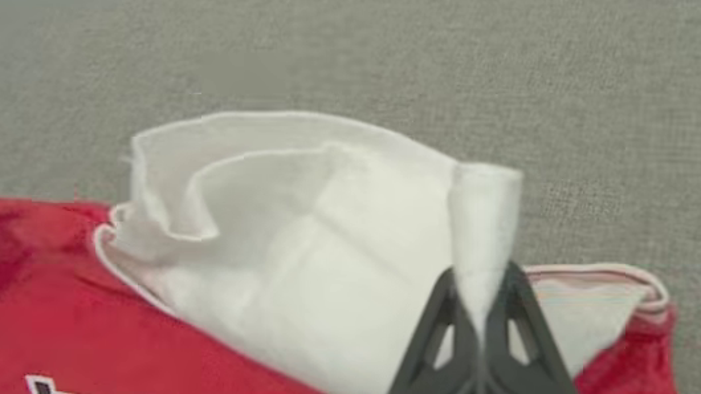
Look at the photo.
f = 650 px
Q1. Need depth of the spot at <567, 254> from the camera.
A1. 202mm

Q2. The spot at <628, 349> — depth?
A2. 175mm

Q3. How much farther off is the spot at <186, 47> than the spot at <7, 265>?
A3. 88mm

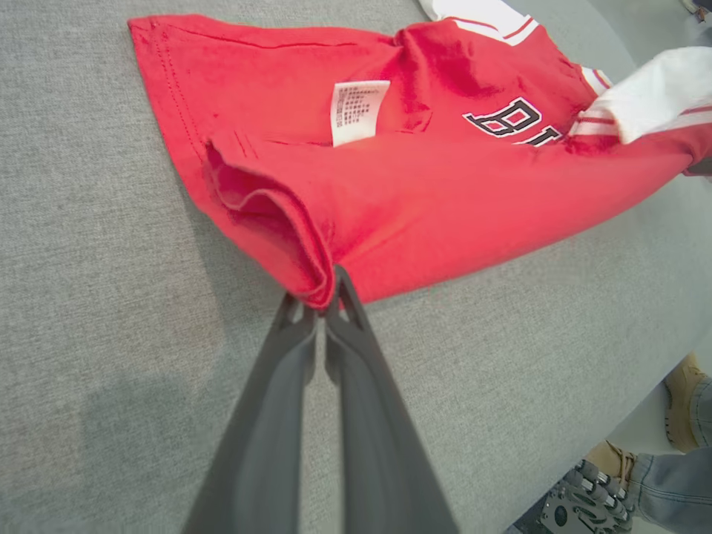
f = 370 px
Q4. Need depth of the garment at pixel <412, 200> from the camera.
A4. 184mm

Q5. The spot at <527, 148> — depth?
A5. 272mm

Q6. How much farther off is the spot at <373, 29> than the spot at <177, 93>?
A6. 90mm

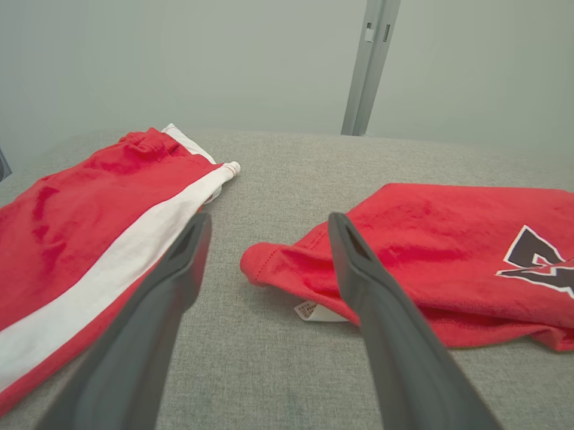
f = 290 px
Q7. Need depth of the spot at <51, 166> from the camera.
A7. 333mm

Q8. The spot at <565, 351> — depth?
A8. 202mm

